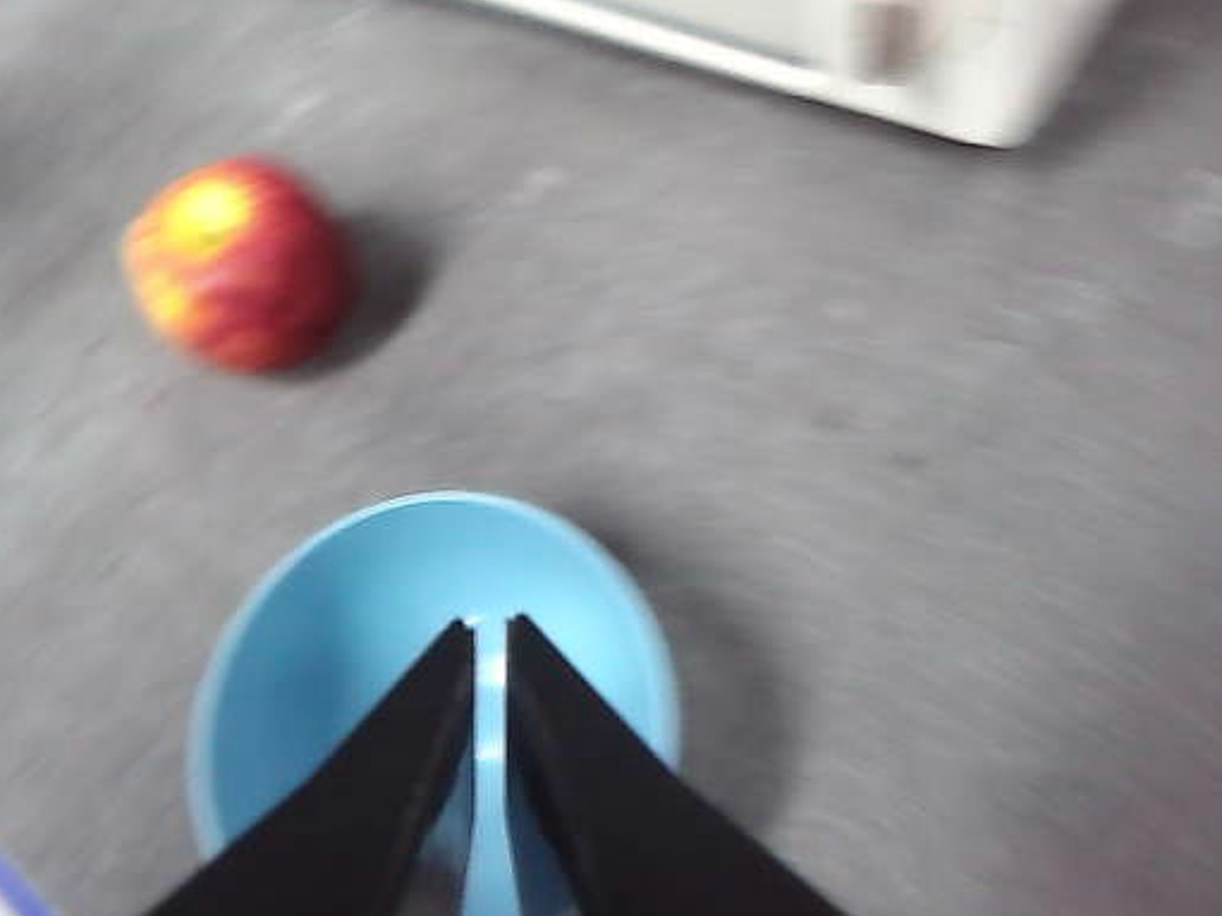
Width of the apple please. Reply in plain English. Side to side, the width of the apple is about 69 mm.
the depth at the bowl? Reply in plain English. The range from the camera to the bowl is 314 mm.
Estimate the camera's range to the apple. Reply in plain English. From the look of it, the apple is 352 mm from the camera.
